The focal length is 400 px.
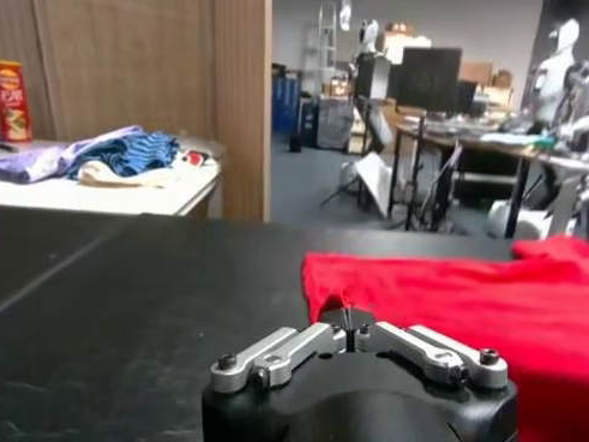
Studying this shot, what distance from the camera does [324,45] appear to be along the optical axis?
7.43 meters

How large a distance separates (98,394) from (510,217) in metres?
2.50

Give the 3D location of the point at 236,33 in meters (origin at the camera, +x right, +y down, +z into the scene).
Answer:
(-0.153, -0.505, 1.079)

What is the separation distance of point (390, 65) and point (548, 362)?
2.91 m

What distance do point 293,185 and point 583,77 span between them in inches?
103.62

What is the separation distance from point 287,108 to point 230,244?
7.53 metres

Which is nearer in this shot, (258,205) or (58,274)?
(58,274)

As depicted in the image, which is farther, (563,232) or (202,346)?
(563,232)

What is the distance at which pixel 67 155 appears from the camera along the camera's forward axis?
2.690 feet

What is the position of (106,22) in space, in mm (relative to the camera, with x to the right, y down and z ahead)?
(-568, -602, 1246)

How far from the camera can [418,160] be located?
2328mm

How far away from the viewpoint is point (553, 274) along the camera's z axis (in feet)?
1.52

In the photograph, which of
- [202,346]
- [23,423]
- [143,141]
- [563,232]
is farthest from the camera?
[563,232]

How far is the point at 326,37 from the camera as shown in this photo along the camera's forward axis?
24.219 feet

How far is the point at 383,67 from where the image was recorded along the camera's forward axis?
9.452 ft

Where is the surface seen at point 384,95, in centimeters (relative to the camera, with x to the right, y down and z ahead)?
(68.1, -94.2, 292.1)

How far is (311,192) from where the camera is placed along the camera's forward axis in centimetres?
390.9

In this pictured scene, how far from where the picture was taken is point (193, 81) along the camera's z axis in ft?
4.48

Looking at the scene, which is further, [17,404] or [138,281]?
[138,281]

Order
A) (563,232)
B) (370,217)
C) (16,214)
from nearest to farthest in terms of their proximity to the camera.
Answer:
(16,214), (563,232), (370,217)

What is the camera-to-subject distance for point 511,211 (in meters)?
2.29

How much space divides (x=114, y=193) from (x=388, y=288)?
54.2 cm

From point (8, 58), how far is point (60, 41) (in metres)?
0.24
